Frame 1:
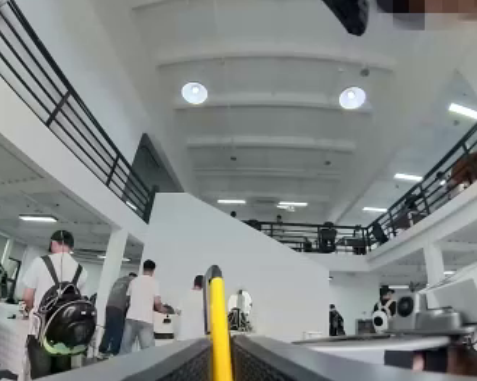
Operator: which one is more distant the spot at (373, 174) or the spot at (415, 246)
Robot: spot at (373, 174)
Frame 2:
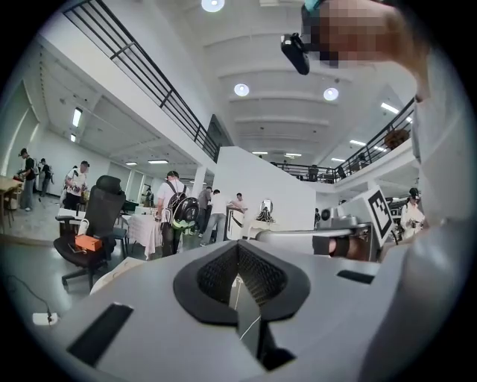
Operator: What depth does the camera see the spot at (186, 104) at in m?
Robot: 2.74
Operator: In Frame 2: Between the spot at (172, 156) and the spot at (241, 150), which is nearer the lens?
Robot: spot at (172, 156)
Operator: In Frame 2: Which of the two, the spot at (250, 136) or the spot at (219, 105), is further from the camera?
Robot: spot at (250, 136)
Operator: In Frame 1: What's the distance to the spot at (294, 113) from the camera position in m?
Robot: 5.85
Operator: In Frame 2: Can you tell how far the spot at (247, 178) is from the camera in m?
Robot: 4.11
